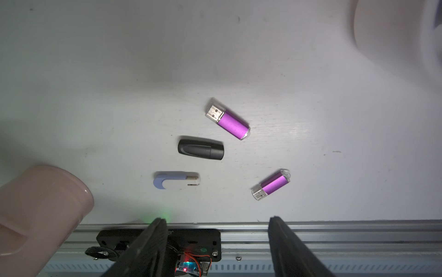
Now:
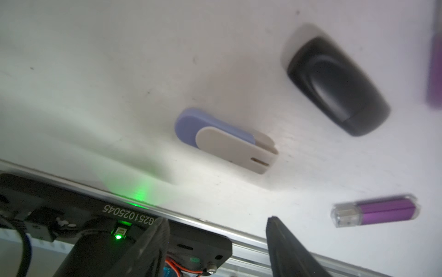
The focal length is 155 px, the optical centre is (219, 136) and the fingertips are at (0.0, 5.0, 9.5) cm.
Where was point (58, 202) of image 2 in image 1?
[125, 236]
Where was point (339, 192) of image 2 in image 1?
[246, 182]
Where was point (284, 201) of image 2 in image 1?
[225, 196]
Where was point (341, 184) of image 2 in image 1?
[243, 177]
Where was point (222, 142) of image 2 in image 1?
[173, 183]
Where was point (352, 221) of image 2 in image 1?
[262, 194]
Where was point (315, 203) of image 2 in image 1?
[240, 191]
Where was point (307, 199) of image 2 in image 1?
[234, 191]
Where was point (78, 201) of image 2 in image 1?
[133, 233]
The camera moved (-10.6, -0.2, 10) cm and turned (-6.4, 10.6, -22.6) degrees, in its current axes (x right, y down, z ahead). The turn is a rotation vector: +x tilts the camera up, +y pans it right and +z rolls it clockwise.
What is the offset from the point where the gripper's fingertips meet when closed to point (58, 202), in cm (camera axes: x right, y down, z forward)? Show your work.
In image 1: (125, 236)
Lens distortion: small, but non-square pixels can throw off triangulation
Depth by eye ≈ 11.8 cm
Right of the camera ≈ -12.3 cm
Down from the camera ≈ 4.7 cm
Offset = (right, down, depth) - fingertips = (-12.3, 4.7, 11.8) - (0.0, 5.0, 9.5) = (-12.3, -0.3, 2.3) cm
Is that point where the fingertips would close? no
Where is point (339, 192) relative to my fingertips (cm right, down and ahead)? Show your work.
In image 1: (246, 182)
Lens distortion: small
Without the rotation = (246, 182) rotated by (6.4, -10.6, 22.6) degrees = (202, 165)
Shift in x = 202 - 339 = -137 px
Pixels from centre = 202 - 219 = -17 px
Depth = (focal length · move right - pixels from centre · move ahead) / shift = (155 · (-10.6) - (-17) · 10) / (-137) = (-1643 - (-170)) / (-137) = -1473 / (-137) = 10.8 cm
Right of the camera ≈ 8.4 cm
Down from the camera ≈ 3.6 cm
Offset = (right, down, depth) - fingertips = (8.4, 3.6, 10.8) - (0.0, 5.0, 9.5) = (8.4, -1.4, 1.3) cm
Is that point where the fingertips would close? no
